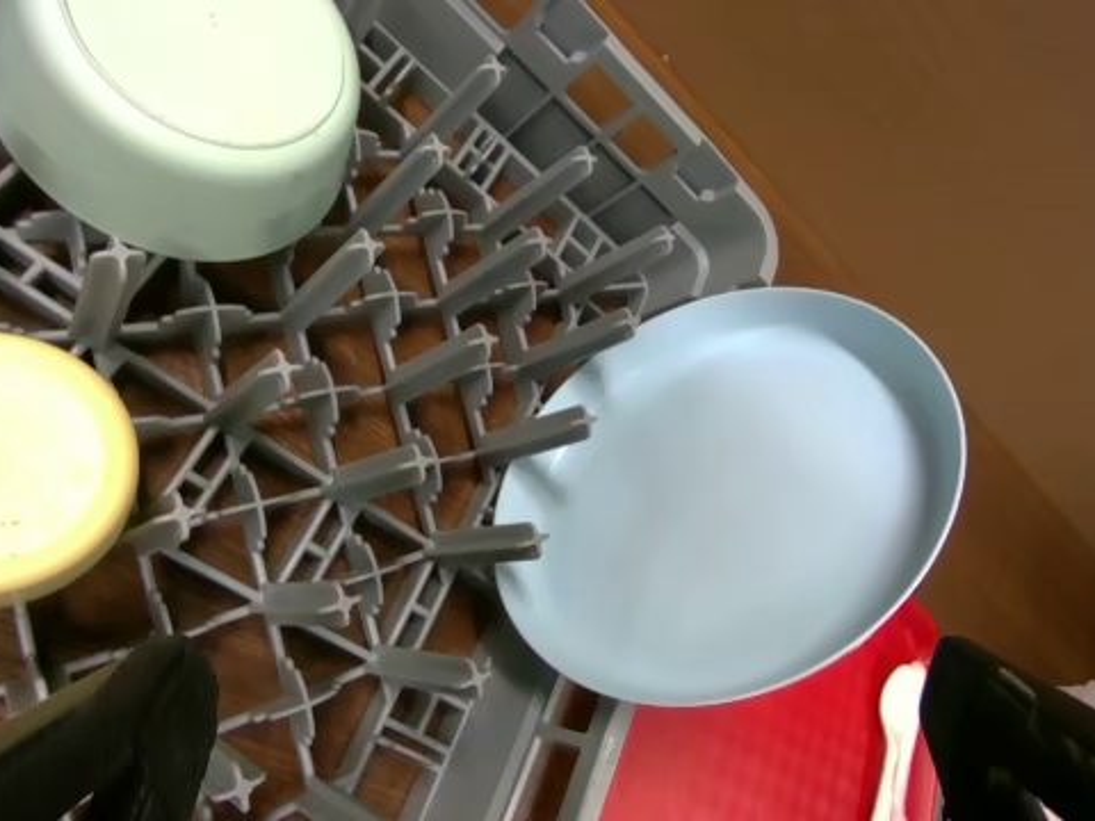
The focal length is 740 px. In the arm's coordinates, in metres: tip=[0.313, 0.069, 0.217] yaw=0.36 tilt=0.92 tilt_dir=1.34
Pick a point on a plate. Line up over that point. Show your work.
Plate: at (742, 514)
Spot straight below the gripper: (204, 631)
Offset right in the picture ≈ 0.160 m
Offset up in the picture ≈ 0.045 m
Picture right, in the arm's axes = (cos(yaw), sin(yaw)) = (cos(0.36), sin(0.36)) = (0.936, 0.352)
Picture up, in the arm's axes = (-sin(yaw), cos(yaw)) = (-0.352, 0.936)
Move = offset right · picture right + offset up · picture up = 0.160 · (0.936, 0.352) + 0.045 · (-0.352, 0.936) = (0.134, 0.098) m
Target = tip + move = (0.313, 0.069) + (0.134, 0.098) = (0.447, 0.167) m
Length of the move = √(0.134² + 0.098²) = 0.166 m
Lined up to begin with (within 0.02 m)? 0.166 ≥ 0.02, so no
